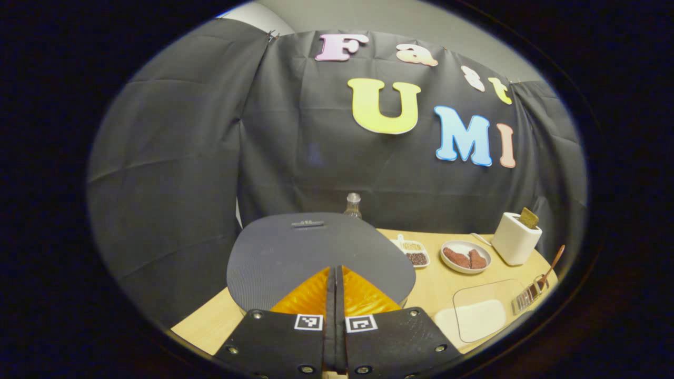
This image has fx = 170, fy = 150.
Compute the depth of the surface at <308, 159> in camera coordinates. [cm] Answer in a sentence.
I'd say 71.9cm.
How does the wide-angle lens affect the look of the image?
Fisheye distortion with dark, rounded edges
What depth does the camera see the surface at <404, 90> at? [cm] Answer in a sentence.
The camera is 59.2cm from the surface at <404, 90>.
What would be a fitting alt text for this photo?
Fisheye view of a gripper over a wooden table with kitchen items, in front of a black curtain with colourful letters.
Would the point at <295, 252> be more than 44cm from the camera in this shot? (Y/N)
N
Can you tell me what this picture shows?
A gripper with orange fingers reaches over a light wooden table holding a dark rounded object, a plate of food and a white toaster, with colourful letters on the black curtain behind.
